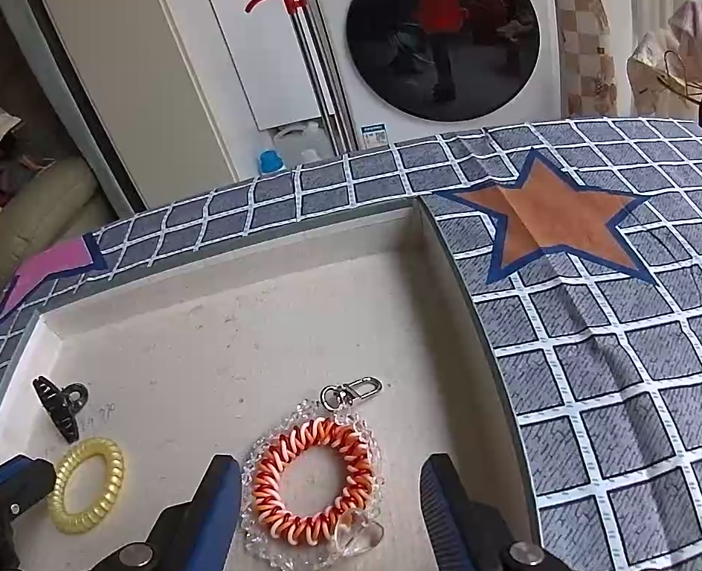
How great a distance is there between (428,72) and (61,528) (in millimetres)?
1197

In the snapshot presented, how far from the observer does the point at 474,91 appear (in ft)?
3.679

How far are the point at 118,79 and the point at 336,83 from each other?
19.98 inches

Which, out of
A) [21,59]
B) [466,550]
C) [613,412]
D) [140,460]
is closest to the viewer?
[466,550]

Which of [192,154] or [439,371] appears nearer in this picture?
[439,371]

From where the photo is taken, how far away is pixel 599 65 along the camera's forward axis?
1.064 meters

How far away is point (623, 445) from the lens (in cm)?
16.3

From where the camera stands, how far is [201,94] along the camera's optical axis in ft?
2.914

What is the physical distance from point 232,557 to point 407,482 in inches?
3.17

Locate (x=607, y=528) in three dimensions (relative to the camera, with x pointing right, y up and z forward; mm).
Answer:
(103, -90, 139)

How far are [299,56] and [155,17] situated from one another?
446 mm

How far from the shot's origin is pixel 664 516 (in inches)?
5.31

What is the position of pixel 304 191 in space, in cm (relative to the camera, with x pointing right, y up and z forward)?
(-3.8, 7.8, 37.3)

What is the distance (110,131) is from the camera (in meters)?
0.928

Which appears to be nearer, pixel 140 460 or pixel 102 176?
pixel 140 460

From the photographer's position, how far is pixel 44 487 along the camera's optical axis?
0.175 metres

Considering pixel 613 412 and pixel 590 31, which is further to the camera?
pixel 590 31

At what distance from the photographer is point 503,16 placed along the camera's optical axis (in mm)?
975

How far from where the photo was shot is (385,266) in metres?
0.277

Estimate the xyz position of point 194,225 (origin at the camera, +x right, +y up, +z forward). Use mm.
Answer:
(-135, 55, 382)

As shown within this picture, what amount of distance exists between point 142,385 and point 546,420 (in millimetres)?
221

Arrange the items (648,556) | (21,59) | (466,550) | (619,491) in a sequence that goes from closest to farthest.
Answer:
(466,550)
(648,556)
(619,491)
(21,59)

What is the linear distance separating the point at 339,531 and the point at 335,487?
2.3 cm
